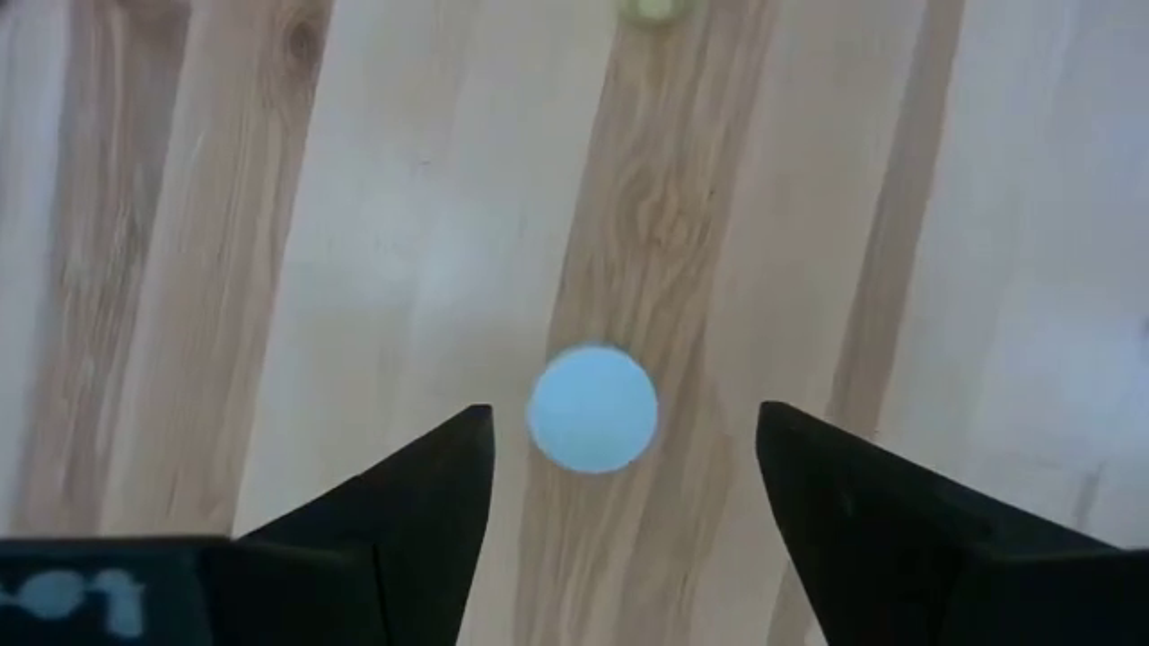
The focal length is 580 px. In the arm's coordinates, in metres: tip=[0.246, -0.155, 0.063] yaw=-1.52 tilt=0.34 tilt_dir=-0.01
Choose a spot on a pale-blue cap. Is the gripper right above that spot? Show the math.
Pale-blue cap: pixel (593, 411)
Where the gripper would land: (625, 418)
Gap right in the picture ≈ -0.006 m
Gap up in the picture ≈ 0.001 m
Picture right, in the arm's axes = (cos(yaw), sin(yaw)) = (cos(-1.52), sin(-1.52)) = (0.051, -0.999)
Picture up, in the arm's axes = (-sin(yaw), cos(yaw)) = (0.999, 0.051)
Move = gap right × picture right + gap up × picture up = -0.006 × (0.051, -0.999) + 0.001 × (0.999, 0.051) = (0.001, 0.006) m
New position = tip + move = (0.246, -0.155) + (0.001, 0.006) = (0.247, -0.149) m
Distance to move = √(0.001² + 0.006²) = 0.006 m
Lined up (within 0.02 m)? 0.006 < 0.02, so yes
